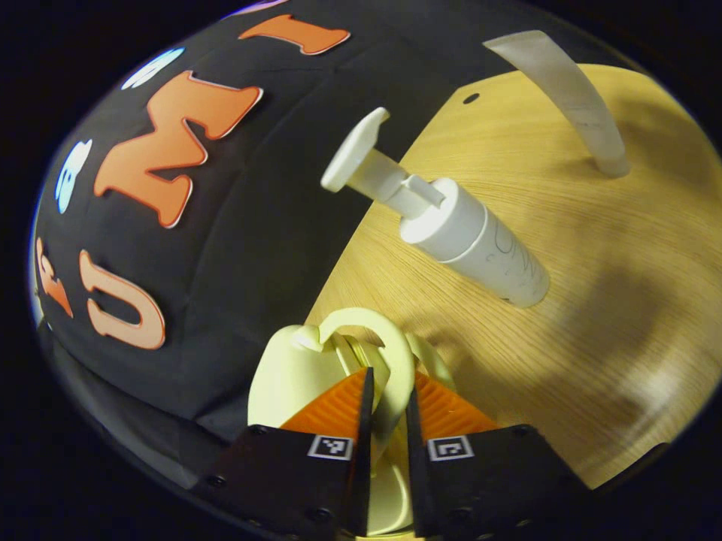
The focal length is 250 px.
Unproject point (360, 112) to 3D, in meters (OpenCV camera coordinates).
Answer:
(-0.013, -0.401, 0.430)

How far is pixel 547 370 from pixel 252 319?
63.5cm

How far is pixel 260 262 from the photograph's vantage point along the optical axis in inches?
20.88

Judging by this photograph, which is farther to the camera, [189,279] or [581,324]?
[189,279]

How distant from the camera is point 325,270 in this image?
2.024 feet

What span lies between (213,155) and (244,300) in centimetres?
39.0

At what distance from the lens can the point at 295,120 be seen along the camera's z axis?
0.400 metres

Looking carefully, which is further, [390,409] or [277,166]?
[277,166]

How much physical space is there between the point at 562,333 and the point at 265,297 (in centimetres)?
60.1

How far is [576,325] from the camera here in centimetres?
15.8

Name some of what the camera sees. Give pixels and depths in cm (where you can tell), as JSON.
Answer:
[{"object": "tube", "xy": [569, 97]}, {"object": "pale yellow suitcase", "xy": [298, 367]}, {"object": "table", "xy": [584, 300], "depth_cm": 16.0}, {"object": "pump bottle", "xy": [468, 232]}]

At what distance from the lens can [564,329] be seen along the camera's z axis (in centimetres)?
16.8

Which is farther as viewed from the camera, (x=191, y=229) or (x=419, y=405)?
(x=191, y=229)

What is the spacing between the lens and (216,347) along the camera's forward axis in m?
0.567

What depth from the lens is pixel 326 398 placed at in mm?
101

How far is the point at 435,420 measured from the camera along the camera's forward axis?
0.258 feet

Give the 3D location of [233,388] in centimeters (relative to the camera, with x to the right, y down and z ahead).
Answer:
(-44.5, 44.3, 63.9)

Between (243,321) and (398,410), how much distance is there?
23.08 inches
